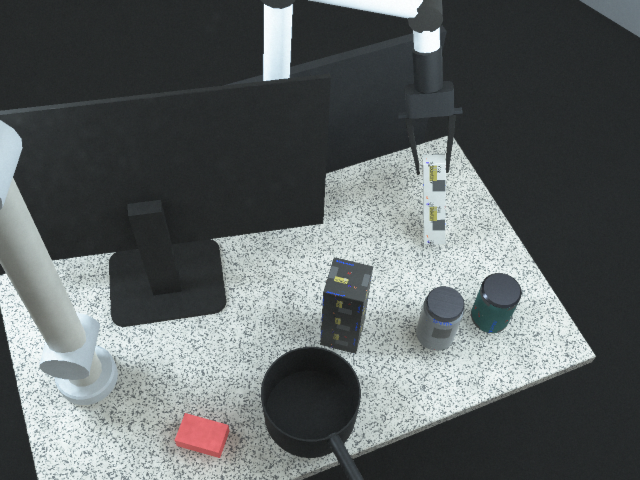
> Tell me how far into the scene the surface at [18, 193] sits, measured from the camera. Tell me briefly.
I'd estimate 3.1 feet.
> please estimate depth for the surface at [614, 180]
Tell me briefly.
Close to 9.4 feet.
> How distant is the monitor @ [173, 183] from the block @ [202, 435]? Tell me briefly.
Approximately 1.4 feet.
